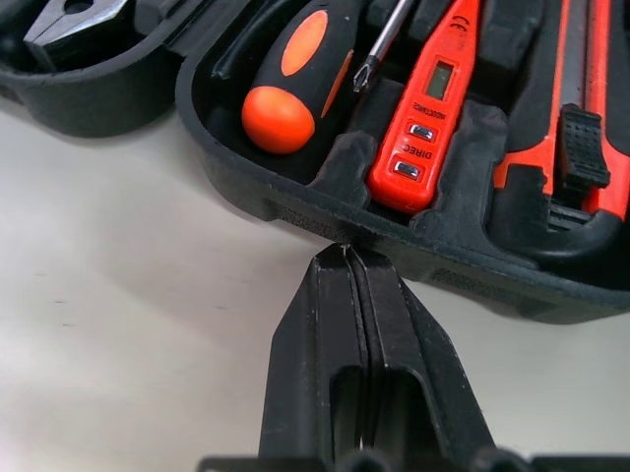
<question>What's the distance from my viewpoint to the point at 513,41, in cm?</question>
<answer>12.6cm</answer>
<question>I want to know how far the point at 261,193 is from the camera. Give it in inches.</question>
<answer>3.8in</answer>
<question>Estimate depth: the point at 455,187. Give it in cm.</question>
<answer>10.2cm</answer>
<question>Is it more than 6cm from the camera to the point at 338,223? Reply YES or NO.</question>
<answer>YES</answer>
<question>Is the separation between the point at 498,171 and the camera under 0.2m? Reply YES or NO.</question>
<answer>YES</answer>
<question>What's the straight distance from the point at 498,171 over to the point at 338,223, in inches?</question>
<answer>2.0in</answer>
